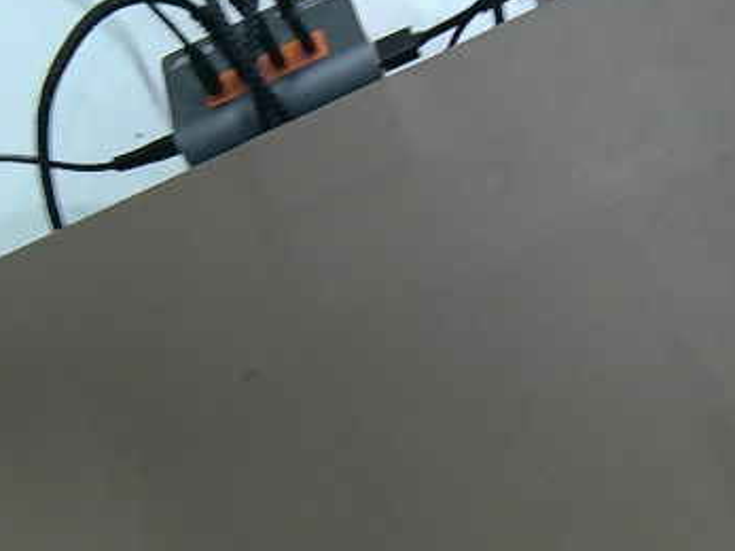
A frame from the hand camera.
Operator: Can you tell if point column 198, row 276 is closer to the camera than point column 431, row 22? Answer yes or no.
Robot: yes
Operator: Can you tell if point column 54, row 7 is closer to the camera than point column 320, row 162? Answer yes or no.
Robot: no
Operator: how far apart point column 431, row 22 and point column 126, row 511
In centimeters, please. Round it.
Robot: approx. 28 cm
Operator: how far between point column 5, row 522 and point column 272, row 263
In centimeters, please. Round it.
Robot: approx. 12 cm
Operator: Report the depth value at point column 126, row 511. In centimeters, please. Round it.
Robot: approx. 32 cm
